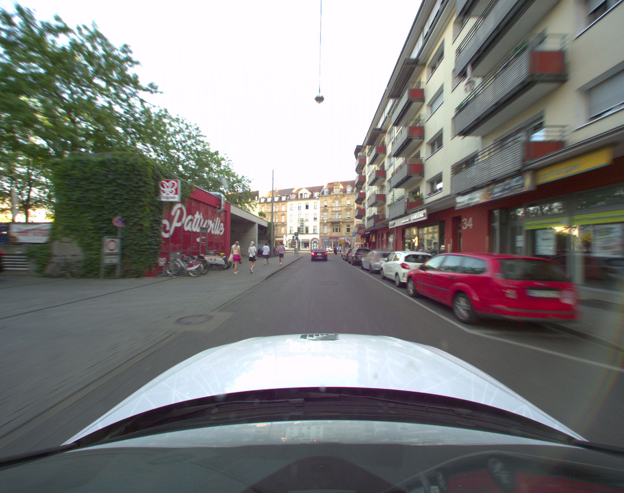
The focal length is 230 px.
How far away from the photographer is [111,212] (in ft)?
32.9

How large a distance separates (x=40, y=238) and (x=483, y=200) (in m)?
19.2

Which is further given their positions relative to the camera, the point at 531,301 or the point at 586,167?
the point at 586,167

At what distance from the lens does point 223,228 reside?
1887 cm

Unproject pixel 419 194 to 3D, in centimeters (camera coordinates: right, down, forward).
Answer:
(843, -413, 1913)

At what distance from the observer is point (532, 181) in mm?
7301

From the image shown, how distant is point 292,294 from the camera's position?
7865 millimetres

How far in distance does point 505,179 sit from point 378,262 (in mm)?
7255

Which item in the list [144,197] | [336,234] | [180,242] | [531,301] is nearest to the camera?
[531,301]

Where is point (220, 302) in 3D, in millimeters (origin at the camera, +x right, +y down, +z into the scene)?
(-2746, 1622, 6681)

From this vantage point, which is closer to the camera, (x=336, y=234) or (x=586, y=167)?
(x=586, y=167)

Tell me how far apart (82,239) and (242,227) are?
1857 centimetres

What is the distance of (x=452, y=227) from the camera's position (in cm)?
1371

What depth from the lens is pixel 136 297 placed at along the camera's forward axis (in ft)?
23.2

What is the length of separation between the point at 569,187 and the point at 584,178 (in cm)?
45

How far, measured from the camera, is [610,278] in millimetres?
8953

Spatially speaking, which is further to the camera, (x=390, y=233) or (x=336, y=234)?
(x=336, y=234)

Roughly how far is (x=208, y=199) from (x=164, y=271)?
678 centimetres

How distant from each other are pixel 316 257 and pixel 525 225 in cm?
1802

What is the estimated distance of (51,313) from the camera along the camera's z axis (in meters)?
5.35

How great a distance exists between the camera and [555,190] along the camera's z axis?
767 centimetres

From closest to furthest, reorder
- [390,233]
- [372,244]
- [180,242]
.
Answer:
[180,242]
[390,233]
[372,244]

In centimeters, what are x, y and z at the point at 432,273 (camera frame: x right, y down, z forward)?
(310, 74, 624)
